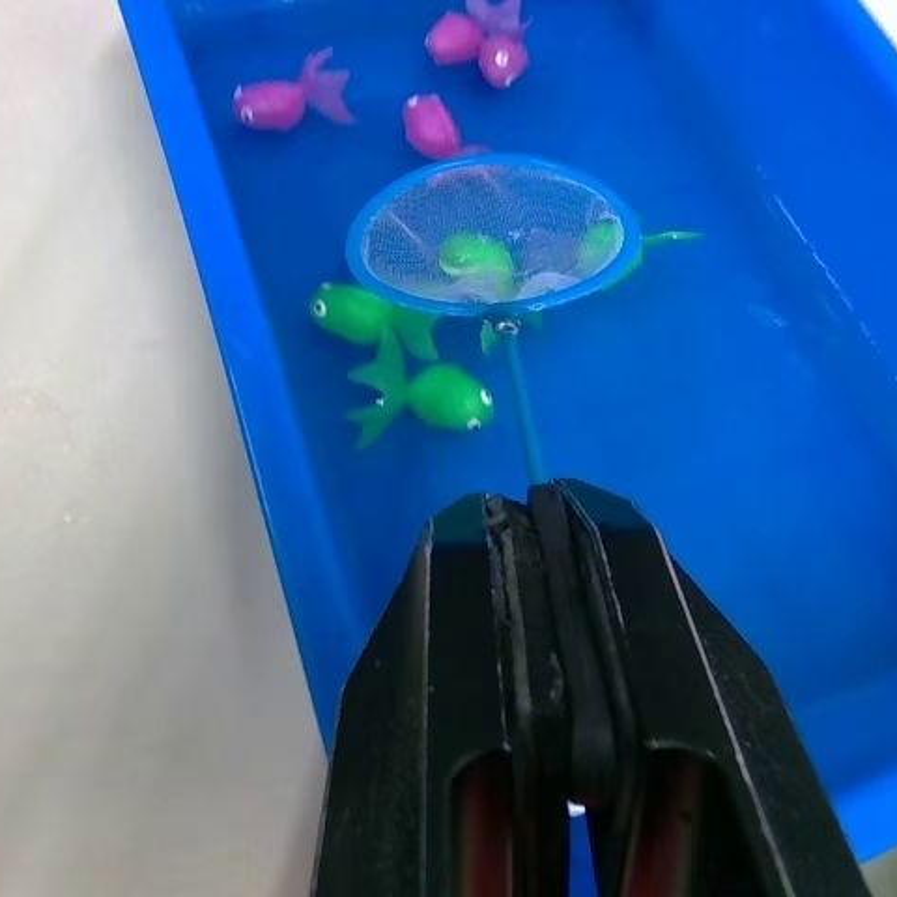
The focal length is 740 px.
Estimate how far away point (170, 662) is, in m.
0.182
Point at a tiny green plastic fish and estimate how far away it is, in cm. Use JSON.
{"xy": [471, 256], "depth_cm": 18.8}
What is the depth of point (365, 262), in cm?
18.1
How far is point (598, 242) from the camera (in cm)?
19.2
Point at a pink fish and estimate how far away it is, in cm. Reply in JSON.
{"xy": [268, 103], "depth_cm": 22.4}
